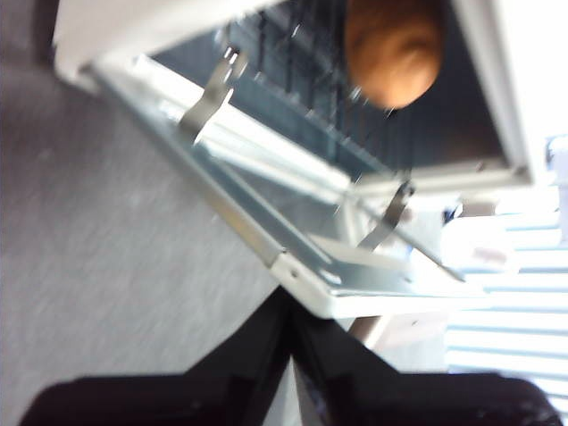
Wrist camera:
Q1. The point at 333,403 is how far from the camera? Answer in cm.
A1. 6.6 cm

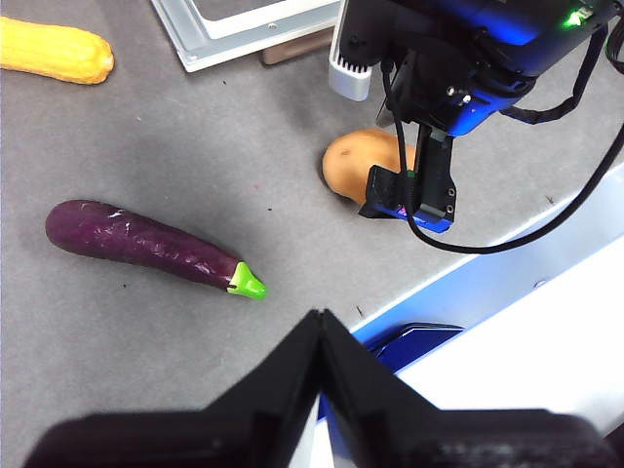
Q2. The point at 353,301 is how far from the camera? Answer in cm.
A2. 36.8 cm

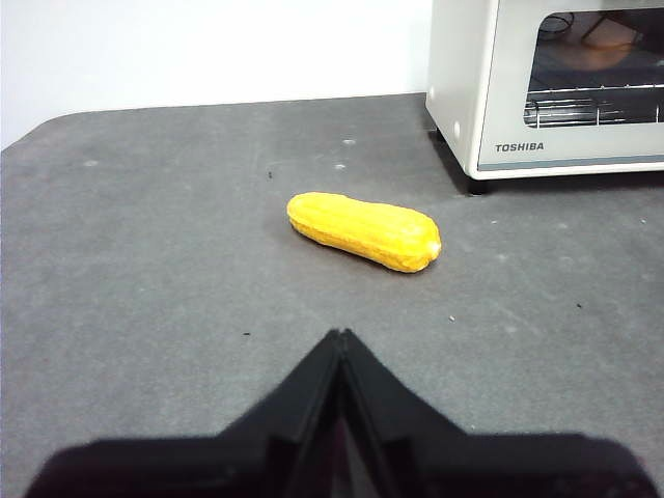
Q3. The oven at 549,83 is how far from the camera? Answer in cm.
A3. 37.6 cm

